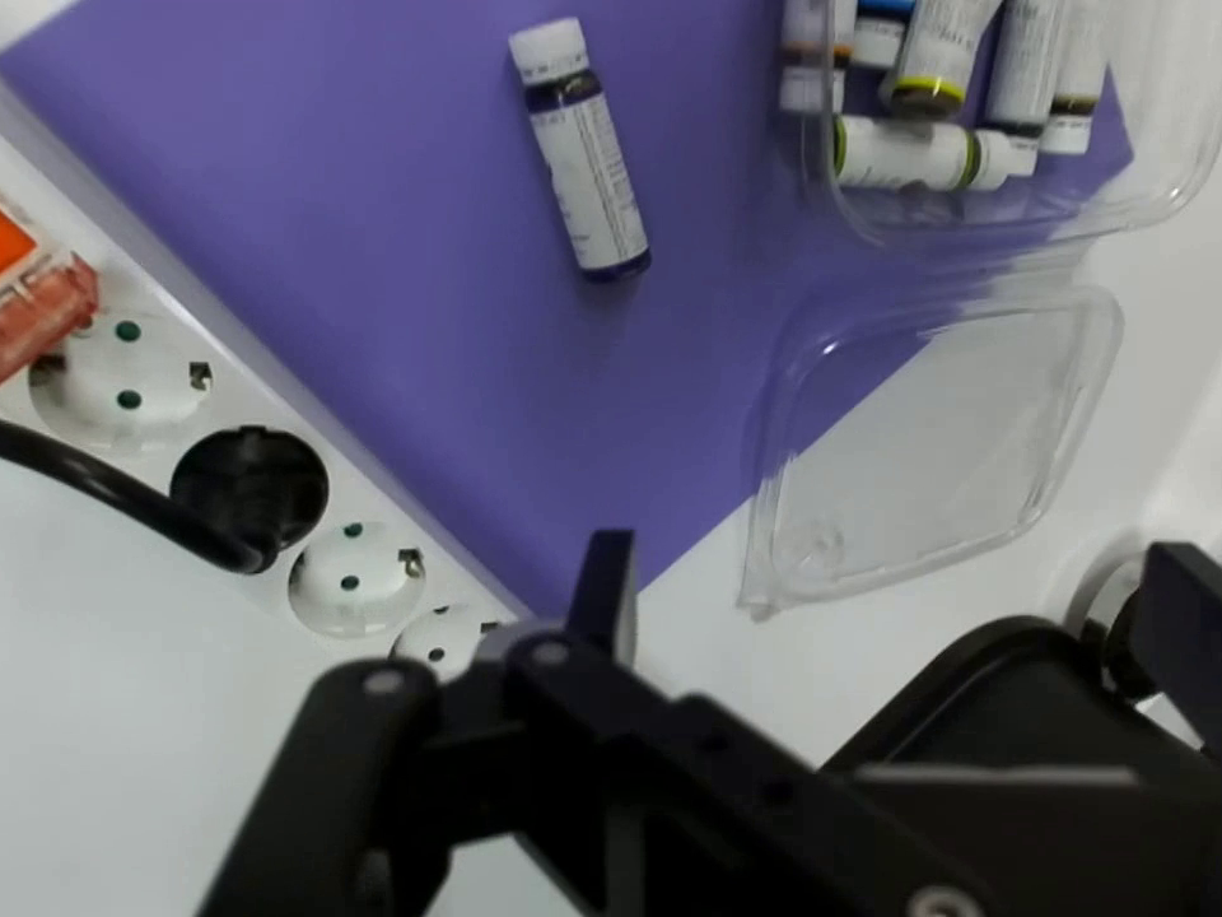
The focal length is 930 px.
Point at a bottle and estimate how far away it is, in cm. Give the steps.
Pixel: (573, 125)
Edges: (547, 163), (617, 141)
Size in the image = √((617 - 547)² + (163 - 141)²) = 73 px
Actual size ≈ 2.3 cm
Distance from the camera = focal length · actual size / size in the image = 930 · 2.3 / 73 = 29.3 cm
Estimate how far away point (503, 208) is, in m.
0.301
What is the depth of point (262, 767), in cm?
33.1
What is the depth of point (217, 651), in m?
0.309
